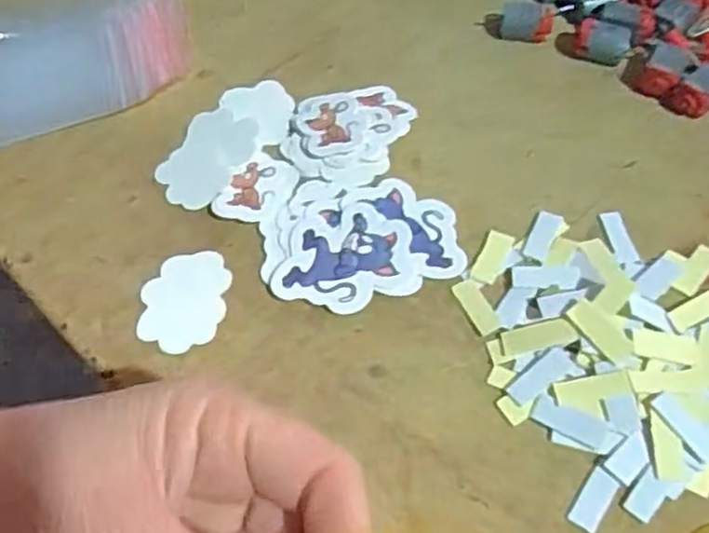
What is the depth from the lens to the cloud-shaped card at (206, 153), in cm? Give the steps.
Edge pixels: (248, 118), (172, 204)
Actual span across the line of sight ≈ 5.7 cm
Apparent span = sqrt((248 - 172)^2 + (204 - 118)^2) = 115 px
Focal length ≈ 740 px
Depth = focal length * actual span / apparent span = 740 * 5.7 / 115 = 36.7 cm
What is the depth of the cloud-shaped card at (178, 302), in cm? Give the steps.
Edge pixels: (182, 254), (182, 353)
Actual span across the line of sight ≈ 4.4 cm
Apparent span = 353 - 254 = 99 px
Depth = focal length * actual span / apparent span = 740 * 4.4 / 99 = 32.9 cm
